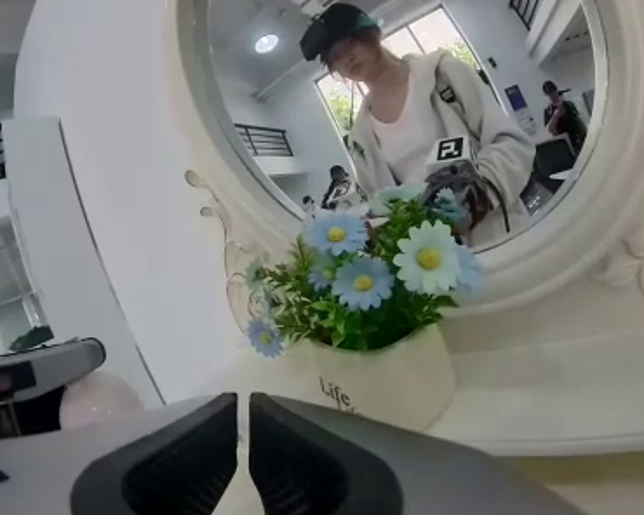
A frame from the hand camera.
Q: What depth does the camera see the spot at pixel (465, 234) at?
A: ~25.8 centimetres
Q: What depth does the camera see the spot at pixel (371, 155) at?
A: ~28.3 centimetres
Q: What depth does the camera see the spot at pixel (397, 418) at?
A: ~18.2 centimetres
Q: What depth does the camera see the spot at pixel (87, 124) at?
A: ~54.6 centimetres
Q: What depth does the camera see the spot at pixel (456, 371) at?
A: ~23.9 centimetres
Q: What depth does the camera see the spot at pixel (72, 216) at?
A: ~69.3 centimetres
